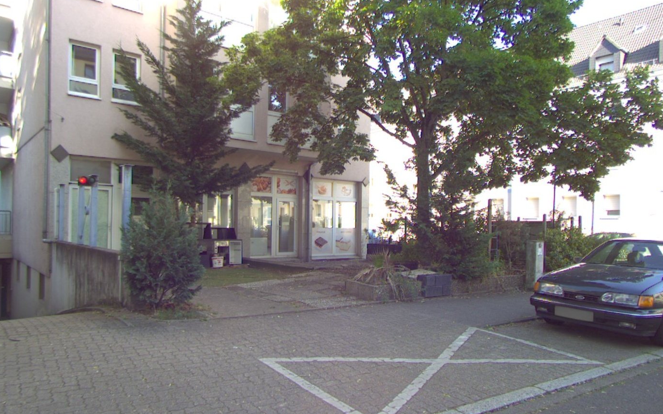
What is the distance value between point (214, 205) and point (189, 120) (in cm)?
1570

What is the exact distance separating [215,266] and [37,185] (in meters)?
5.94

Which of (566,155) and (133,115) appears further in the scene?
(133,115)

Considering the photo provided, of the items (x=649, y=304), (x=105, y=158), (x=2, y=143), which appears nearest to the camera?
(x=649, y=304)

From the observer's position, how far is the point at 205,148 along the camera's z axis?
1530 cm

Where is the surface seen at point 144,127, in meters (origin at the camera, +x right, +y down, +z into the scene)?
(-4.75, -1.94, 11.87)

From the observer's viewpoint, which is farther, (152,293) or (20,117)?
(20,117)

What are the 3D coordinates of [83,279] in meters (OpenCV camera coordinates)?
(-5.10, 1.44, 9.40)

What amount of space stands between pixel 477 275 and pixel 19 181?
1635 centimetres

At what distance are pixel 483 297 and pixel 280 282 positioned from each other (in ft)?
13.8

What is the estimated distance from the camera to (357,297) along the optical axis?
8.86 m

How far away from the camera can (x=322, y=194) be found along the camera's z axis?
1888 cm

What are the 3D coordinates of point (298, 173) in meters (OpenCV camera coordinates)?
(-1.26, -1.20, 17.83)

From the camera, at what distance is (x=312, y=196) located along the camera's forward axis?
1821 centimetres

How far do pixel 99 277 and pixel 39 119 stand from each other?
7825 millimetres

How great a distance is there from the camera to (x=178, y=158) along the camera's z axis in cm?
1467

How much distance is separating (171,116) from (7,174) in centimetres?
1172

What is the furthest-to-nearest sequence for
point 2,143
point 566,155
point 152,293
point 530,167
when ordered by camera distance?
point 2,143 → point 530,167 → point 566,155 → point 152,293

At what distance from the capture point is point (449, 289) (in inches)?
381

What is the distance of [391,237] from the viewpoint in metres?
18.7

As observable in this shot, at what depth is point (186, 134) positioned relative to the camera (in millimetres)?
12926

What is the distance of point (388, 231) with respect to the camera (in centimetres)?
1897

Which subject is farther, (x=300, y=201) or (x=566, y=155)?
(x=300, y=201)
